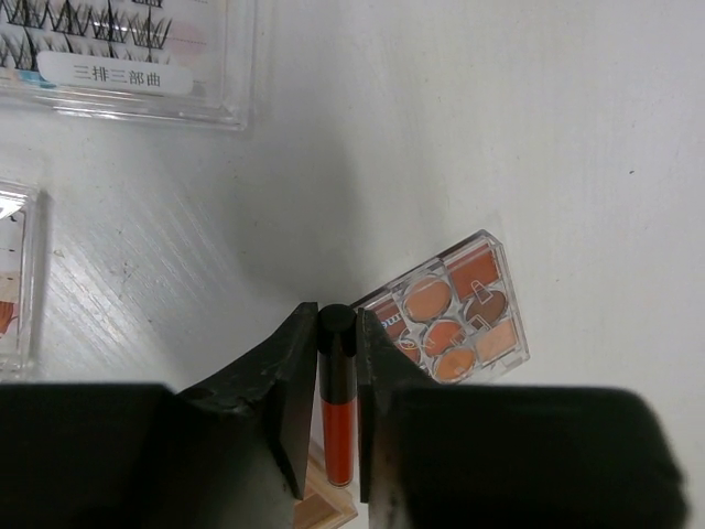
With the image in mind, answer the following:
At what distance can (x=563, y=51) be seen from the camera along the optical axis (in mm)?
138

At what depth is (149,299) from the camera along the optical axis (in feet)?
0.441

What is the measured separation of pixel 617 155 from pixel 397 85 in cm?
9.9

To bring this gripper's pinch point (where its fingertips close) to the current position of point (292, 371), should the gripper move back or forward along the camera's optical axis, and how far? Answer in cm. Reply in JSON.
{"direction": "back", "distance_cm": 5.9}

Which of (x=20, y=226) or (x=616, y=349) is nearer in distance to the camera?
(x=20, y=226)

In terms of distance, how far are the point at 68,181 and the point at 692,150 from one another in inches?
8.94

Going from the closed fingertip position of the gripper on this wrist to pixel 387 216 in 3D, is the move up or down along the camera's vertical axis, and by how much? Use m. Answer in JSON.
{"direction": "up", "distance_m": 0.034}

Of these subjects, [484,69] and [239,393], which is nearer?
[239,393]

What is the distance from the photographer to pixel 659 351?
0.249 meters

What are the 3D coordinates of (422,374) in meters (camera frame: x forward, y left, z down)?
(0.087, -0.014, 0.021)

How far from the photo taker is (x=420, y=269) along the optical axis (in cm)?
16.2

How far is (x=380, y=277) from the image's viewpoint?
0.158m

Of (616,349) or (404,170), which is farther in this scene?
(616,349)

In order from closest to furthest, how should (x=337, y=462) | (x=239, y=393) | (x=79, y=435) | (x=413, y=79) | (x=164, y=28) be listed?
(x=79, y=435) → (x=239, y=393) → (x=164, y=28) → (x=413, y=79) → (x=337, y=462)

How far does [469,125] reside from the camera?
0.140m

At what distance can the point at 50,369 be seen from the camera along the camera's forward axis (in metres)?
0.135

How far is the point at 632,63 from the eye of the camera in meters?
0.148

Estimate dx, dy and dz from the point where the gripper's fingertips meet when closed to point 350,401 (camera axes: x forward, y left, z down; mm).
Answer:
(11, -5, 33)

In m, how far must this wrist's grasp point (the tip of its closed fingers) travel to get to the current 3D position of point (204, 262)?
0.047

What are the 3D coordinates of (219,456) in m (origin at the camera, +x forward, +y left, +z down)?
(0.052, 0.016, 0.023)

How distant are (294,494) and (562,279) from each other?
0.484 feet

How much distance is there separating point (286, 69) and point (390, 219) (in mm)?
58

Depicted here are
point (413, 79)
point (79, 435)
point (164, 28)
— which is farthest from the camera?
point (413, 79)

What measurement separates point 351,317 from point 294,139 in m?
0.059

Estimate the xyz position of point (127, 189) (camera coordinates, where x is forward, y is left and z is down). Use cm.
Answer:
(11.7, 6.1, -2.2)

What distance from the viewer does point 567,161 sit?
6.30 inches

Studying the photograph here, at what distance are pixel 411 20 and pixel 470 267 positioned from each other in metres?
0.089
